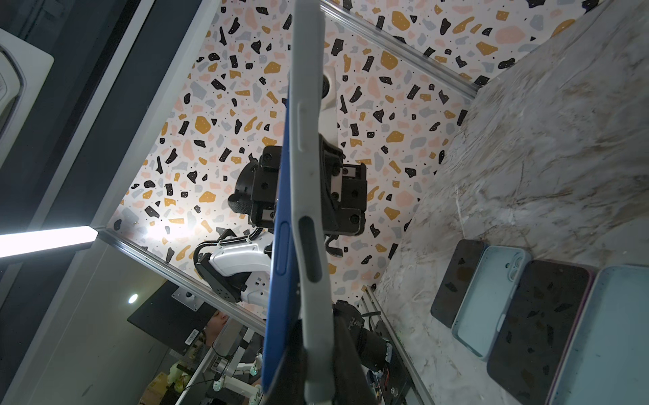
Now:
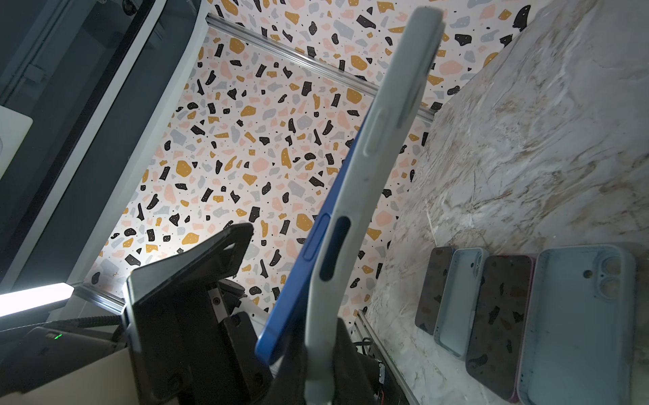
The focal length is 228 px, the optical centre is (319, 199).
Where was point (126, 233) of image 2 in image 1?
[145, 185]
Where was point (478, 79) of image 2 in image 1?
[543, 51]
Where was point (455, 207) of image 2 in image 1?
[492, 199]
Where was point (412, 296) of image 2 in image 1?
[430, 284]
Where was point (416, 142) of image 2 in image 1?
[451, 121]
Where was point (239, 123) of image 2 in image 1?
[262, 80]
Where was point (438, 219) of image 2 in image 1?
[470, 209]
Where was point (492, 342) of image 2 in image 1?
[523, 351]
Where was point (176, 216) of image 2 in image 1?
[194, 173]
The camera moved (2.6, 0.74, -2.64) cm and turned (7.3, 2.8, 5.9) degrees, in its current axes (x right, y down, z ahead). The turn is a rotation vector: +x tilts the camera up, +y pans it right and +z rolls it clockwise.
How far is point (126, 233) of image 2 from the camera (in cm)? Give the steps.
Match in image 1: (145, 185)
Lens distortion: small
With the camera's turn undone = (145, 185) rotated by (-7.3, -2.8, -5.9) degrees = (127, 233)
Disparity in x = 127 − 126 = 1 px, too small to triangulate
Depth ≈ 83.5 cm
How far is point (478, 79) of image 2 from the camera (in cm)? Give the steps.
Match in image 1: (543, 51)
Lens distortion: small, but non-square pixels can throw off triangulation
Depth ≈ 59.5 cm
